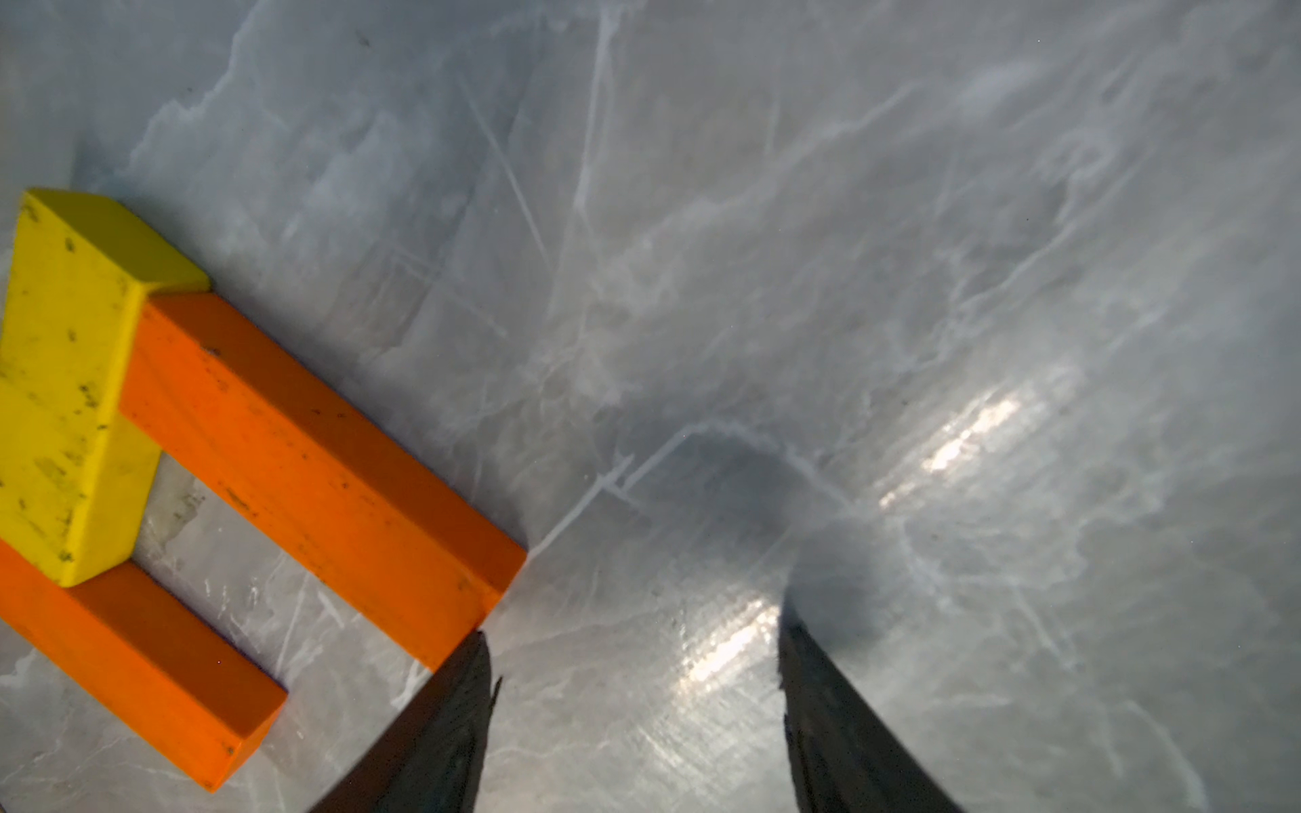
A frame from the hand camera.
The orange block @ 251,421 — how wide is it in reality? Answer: 1.2 inches
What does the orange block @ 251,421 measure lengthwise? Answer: 3.5 inches
